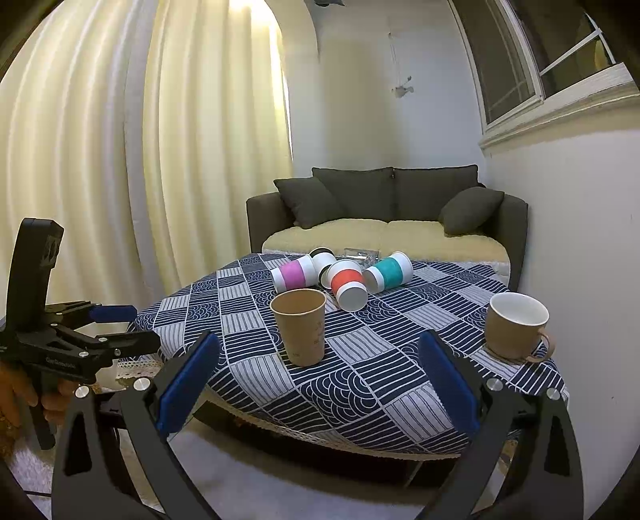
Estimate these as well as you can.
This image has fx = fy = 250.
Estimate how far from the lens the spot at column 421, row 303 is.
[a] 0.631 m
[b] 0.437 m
b
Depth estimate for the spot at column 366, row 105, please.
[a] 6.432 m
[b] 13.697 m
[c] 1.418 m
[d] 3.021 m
c
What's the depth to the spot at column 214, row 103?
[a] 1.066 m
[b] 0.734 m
a
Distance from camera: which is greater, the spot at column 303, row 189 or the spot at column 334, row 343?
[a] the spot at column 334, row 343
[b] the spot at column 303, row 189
b
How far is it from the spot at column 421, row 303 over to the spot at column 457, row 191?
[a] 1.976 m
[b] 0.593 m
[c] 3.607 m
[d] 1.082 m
d
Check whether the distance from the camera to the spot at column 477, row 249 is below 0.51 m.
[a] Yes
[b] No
b
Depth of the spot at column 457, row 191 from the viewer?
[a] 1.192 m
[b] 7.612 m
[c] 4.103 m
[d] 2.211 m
a
